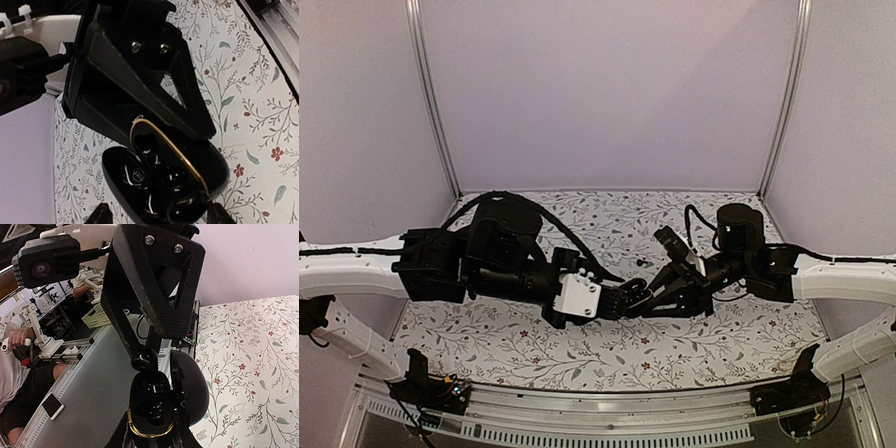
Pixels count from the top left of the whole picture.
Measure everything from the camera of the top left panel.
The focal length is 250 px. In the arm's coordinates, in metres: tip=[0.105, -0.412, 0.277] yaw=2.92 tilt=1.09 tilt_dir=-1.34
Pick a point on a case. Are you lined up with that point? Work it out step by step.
Case: at (142, 182)
Where the gripper would land if it went straight down: (162, 213)
Offset right in the image ≈ -0.019 m
Offset up in the image ≈ 0.015 m
Image right, in the arm's axes = (cos(yaw), sin(yaw)) = (cos(2.92), sin(2.92)) = (-0.976, 0.220)
Image up, in the arm's axes = (-sin(yaw), cos(yaw)) = (-0.220, -0.976)
Move = offset right × image right + offset up × image up = -0.019 × (-0.976, 0.220) + 0.015 × (-0.220, -0.976) = (0.015, -0.019) m
New position = tip + move = (0.105, -0.412) + (0.015, -0.019) = (0.120, -0.431) m
Length of the move = √(0.015² + (-0.019)²) = 0.024 m
Lined up (within 0.02 m)? 0.024 ≥ 0.02, so no
